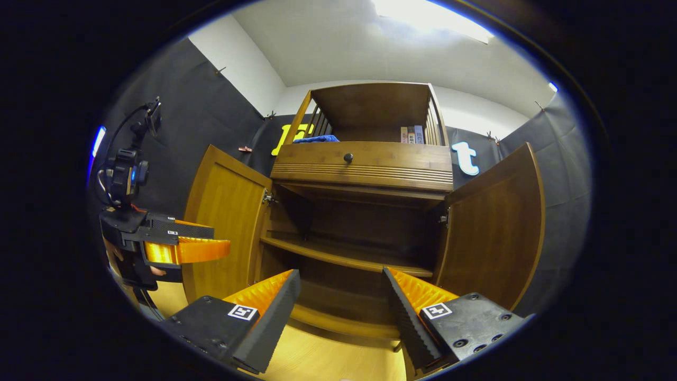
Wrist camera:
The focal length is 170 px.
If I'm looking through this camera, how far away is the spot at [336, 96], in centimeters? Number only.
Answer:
74.3
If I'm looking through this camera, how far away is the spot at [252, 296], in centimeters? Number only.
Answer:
8.6
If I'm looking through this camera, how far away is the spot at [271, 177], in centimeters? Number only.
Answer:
55.8
